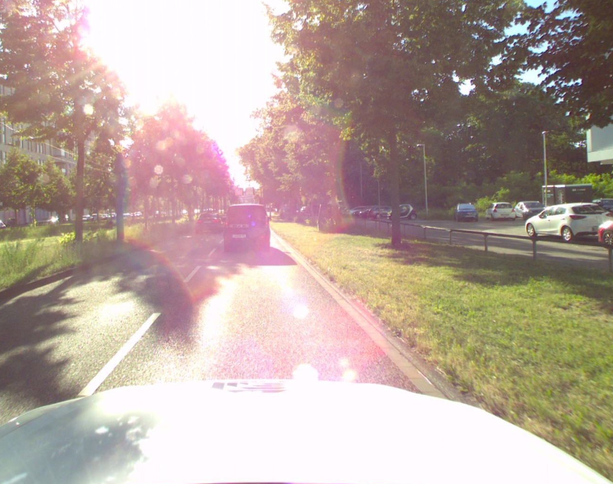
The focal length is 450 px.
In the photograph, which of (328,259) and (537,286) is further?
(328,259)

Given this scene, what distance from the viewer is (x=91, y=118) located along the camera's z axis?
16012mm

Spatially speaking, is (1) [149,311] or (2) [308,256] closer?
(1) [149,311]

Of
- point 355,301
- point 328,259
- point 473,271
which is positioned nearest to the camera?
point 355,301

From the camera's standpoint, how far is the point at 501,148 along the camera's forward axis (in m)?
80.9

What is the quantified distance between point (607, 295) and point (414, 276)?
3264 mm

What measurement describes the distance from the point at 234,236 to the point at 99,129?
6.22 meters

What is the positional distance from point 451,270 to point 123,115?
13.3m

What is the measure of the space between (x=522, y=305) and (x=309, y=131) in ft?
66.1

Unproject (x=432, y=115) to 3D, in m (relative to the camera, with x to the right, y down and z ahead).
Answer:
(3.41, -3.52, 13.10)

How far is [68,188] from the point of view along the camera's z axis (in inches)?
2420

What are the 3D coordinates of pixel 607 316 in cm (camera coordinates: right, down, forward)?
(365, 89, 631)

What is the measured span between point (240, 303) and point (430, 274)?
4.62 metres

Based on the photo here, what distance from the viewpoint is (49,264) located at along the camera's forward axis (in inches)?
426

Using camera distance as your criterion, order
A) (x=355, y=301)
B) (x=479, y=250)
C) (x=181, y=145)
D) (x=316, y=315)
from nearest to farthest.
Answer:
(x=316, y=315)
(x=355, y=301)
(x=479, y=250)
(x=181, y=145)

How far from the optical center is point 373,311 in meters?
6.84

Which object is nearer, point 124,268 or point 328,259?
point 124,268

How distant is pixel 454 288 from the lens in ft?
27.6

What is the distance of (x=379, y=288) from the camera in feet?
27.0

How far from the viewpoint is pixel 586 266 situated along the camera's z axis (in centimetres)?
1169

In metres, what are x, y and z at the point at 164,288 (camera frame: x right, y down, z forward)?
(-2.90, 0.92, 8.90)

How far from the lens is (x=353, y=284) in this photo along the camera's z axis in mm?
8822

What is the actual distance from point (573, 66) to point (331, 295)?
16.2 feet
